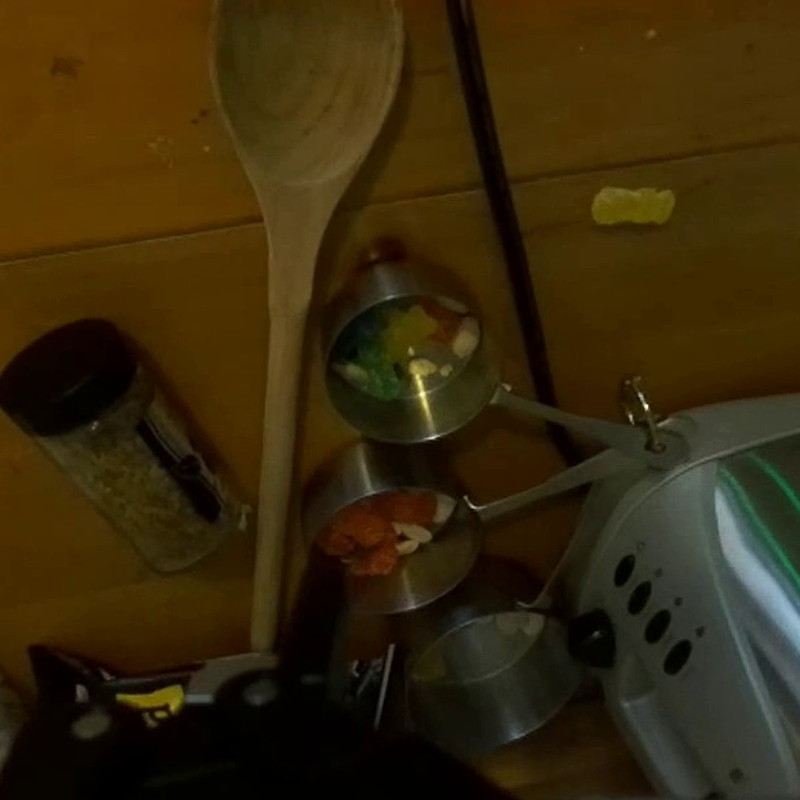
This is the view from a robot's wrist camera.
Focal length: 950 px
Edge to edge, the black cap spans 4.2 centimetres.
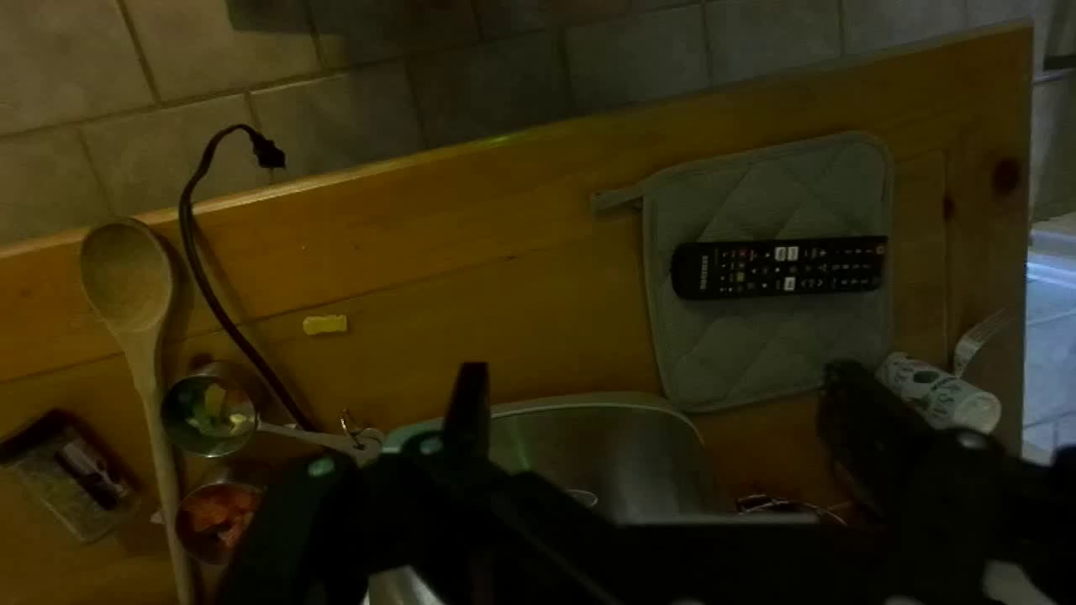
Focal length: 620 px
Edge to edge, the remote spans 4.3 centimetres.
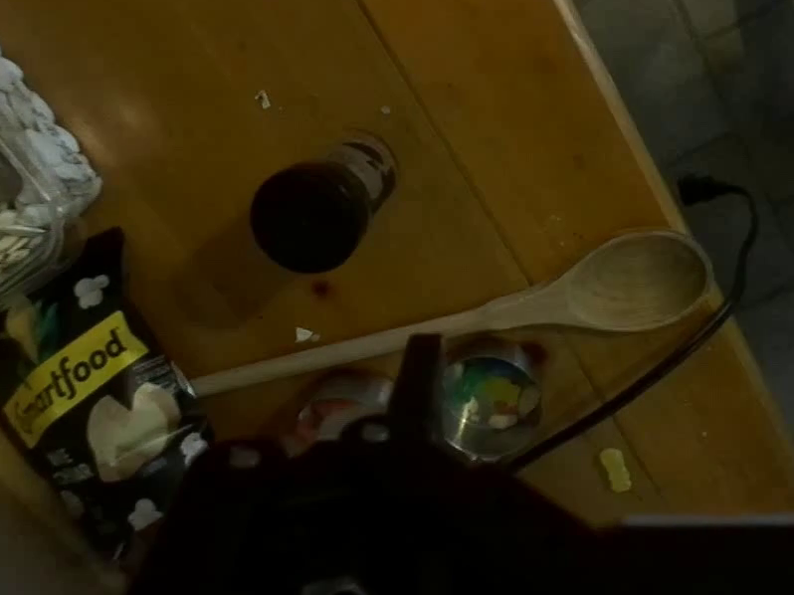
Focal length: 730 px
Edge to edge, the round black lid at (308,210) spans 4.3 centimetres.
